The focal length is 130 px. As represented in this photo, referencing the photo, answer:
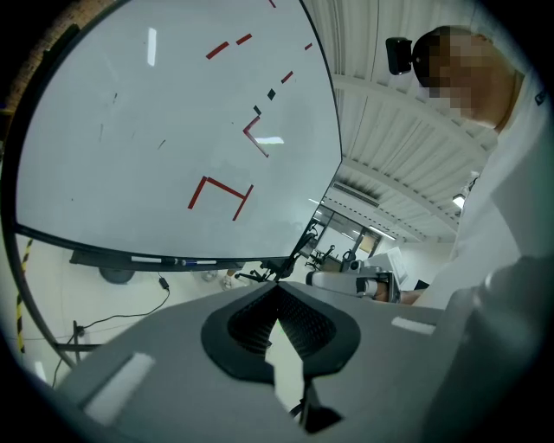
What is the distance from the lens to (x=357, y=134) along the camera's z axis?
6.103 ft

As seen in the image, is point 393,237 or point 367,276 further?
point 393,237

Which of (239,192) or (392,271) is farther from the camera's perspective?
(239,192)

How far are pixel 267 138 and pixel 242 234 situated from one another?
32.3cm

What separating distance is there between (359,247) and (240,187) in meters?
5.21

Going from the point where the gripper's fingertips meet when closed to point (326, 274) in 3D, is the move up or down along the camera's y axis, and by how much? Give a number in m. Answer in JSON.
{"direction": "down", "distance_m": 0.022}

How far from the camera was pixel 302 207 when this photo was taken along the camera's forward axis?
29.39 inches

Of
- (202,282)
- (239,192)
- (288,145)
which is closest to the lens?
(239,192)

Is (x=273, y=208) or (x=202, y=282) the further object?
(x=202, y=282)

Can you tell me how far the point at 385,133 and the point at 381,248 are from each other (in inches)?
168.29

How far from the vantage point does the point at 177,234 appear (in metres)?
0.26

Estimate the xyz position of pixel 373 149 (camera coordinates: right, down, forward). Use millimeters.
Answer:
(1778, -1297, 1939)

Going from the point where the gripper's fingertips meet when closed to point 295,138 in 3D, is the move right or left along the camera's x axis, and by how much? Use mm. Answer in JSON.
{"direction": "right", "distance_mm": 56}

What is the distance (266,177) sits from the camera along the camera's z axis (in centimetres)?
41.2

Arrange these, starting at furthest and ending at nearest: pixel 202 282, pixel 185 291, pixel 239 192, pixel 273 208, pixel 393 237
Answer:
pixel 393 237 > pixel 202 282 > pixel 185 291 > pixel 273 208 > pixel 239 192

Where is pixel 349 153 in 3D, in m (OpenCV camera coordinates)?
(1.553, -1.424, 2.467)

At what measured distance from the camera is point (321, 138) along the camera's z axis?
0.57 metres

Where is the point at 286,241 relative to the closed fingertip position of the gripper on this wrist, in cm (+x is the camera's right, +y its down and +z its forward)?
(4.0, 8.8, 67.1)

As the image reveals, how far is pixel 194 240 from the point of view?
303 mm

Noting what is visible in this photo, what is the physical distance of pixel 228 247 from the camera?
418 mm

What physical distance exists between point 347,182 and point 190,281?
4209 mm

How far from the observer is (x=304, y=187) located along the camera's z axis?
0.65m

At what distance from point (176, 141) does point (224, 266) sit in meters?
0.37

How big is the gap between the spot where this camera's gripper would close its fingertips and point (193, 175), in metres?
0.27

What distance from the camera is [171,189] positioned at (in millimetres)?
214

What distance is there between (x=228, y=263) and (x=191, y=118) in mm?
430

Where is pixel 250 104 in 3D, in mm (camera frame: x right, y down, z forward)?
(-66, -276, 250)
